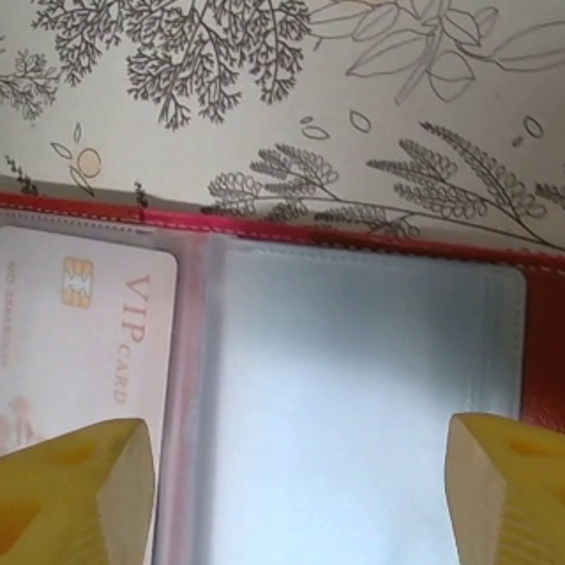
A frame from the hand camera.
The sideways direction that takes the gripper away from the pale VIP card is right.
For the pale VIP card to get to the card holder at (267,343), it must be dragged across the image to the right.
